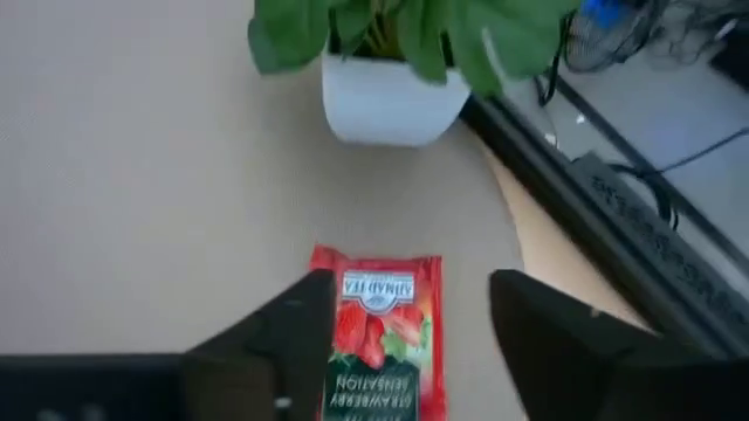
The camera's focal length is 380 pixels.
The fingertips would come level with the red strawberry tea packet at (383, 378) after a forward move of 31 mm.
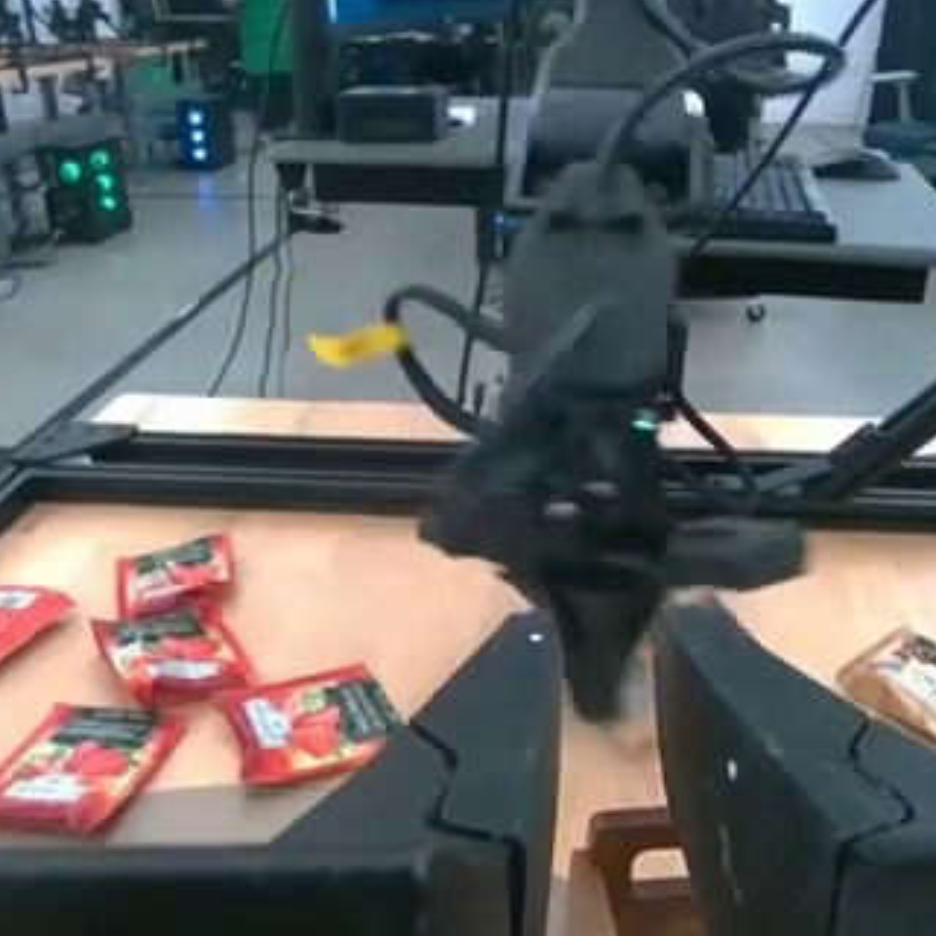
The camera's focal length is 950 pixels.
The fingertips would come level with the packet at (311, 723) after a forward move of 255 mm.
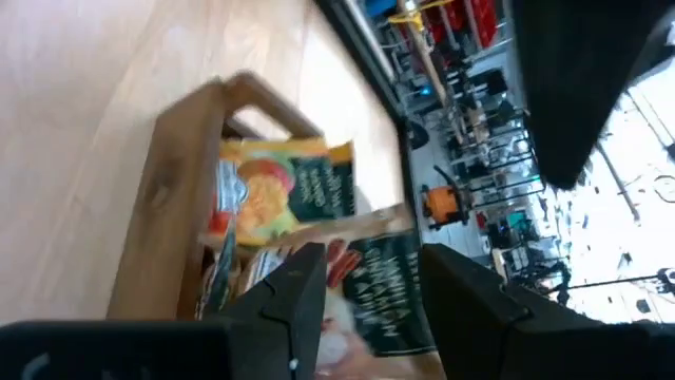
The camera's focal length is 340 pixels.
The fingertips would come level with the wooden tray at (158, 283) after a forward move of 13 mm.
